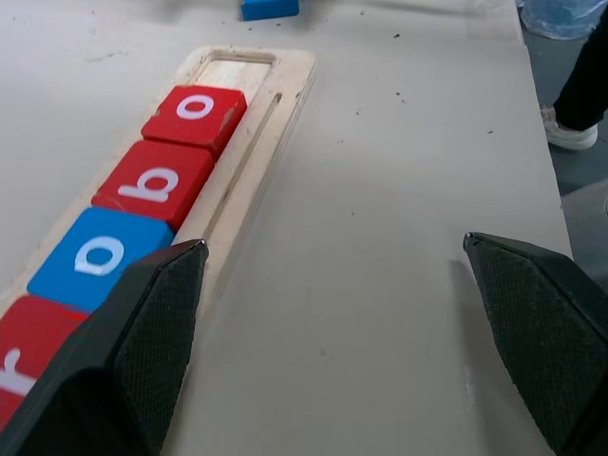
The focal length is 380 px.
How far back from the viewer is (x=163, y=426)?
73mm

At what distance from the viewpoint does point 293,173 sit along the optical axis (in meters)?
0.131

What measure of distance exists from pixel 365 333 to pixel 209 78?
0.132m

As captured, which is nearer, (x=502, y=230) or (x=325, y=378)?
(x=325, y=378)

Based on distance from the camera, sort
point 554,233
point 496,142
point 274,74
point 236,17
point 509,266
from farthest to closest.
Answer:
point 236,17, point 274,74, point 496,142, point 554,233, point 509,266

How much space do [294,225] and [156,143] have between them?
0.058 m

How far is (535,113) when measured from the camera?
0.141 metres

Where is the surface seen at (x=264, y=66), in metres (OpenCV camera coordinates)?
(-0.018, -0.073, 0.168)

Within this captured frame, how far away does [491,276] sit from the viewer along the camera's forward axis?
89 mm

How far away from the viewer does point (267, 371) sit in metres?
0.091

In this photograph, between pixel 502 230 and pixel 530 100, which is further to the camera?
pixel 530 100

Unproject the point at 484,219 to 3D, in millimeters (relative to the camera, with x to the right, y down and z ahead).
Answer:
(55, -3, 114)

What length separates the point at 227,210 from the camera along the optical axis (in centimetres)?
11.9

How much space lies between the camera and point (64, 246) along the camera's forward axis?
10.7 centimetres

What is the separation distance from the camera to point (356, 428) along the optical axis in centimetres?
8.3

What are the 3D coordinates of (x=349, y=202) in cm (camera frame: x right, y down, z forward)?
(1.4, -0.8, 12.1)

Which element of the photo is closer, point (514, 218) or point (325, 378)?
point (325, 378)

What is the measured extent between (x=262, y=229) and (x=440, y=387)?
0.066m

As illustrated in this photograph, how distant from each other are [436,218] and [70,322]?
105 mm

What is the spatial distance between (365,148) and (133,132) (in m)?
0.089

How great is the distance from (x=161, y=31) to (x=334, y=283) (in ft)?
0.576

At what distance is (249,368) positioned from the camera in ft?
0.302

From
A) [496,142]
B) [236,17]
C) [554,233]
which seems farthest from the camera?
[236,17]
